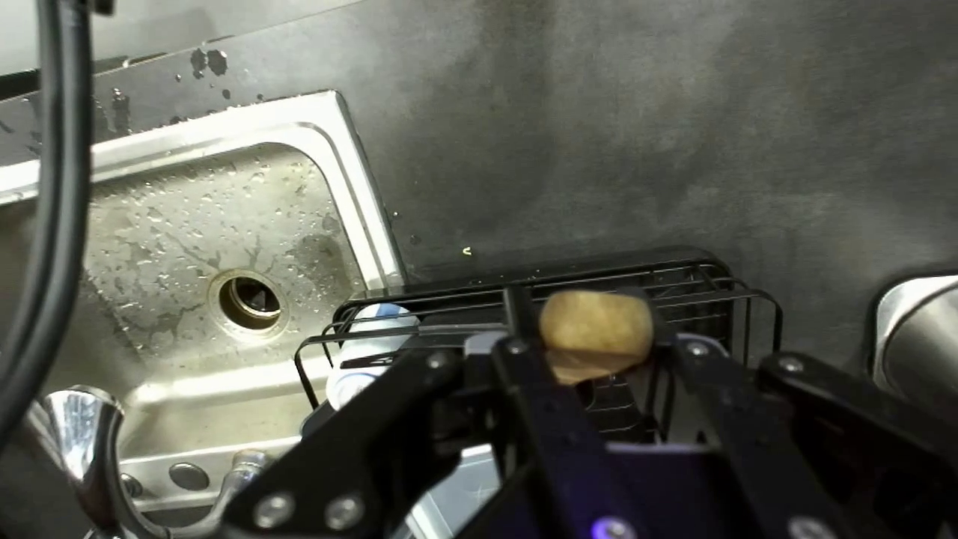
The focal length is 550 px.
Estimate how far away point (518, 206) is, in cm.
52.2
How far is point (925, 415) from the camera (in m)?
0.10
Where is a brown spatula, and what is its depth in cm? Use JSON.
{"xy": [596, 323], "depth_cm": 13.7}
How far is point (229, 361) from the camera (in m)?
0.81
